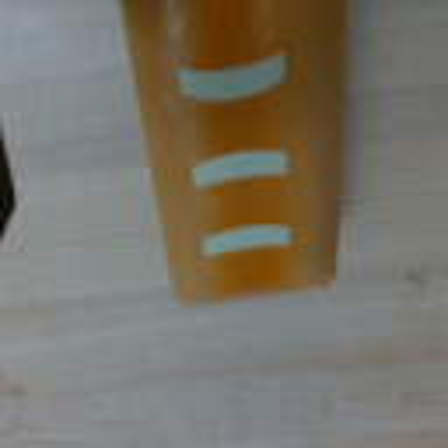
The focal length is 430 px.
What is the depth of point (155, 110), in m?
0.09
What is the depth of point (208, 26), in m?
0.08
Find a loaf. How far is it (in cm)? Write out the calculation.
Position in the image: (236, 148)
Opposite edges: (148, 152), (341, 152)
Span in the image = 341 - 148 = 193 px
Actual span ≈ 4.4 cm
Distance from the camera = focal length * actual span / span in the image = 430 * 4.4 / 193 = 9.8 cm
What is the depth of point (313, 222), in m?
0.10
